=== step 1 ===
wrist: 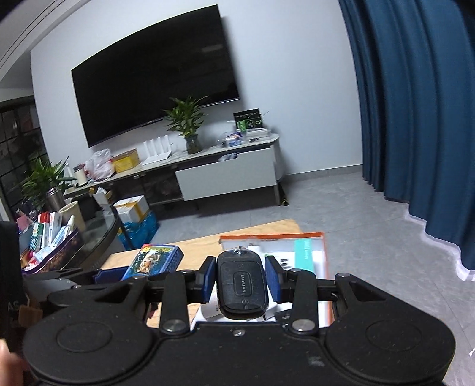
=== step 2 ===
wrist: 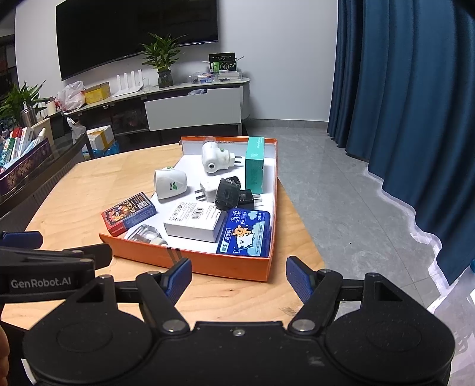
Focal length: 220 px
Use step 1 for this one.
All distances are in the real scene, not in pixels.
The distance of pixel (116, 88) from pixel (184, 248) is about 153 cm.
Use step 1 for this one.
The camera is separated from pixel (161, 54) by 123 cm.
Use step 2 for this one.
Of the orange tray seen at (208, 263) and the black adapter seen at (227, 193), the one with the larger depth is the black adapter.
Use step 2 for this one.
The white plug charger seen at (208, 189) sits 35 cm from the camera.
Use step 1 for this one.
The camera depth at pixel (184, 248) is 55 cm.
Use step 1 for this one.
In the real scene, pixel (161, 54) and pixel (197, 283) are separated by 169 cm, point to point.
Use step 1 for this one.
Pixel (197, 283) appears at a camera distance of 10 cm.
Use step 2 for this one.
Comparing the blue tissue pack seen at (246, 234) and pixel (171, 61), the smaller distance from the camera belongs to the blue tissue pack seen at (246, 234).
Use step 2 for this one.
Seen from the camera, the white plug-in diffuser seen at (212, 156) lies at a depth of 41 cm.
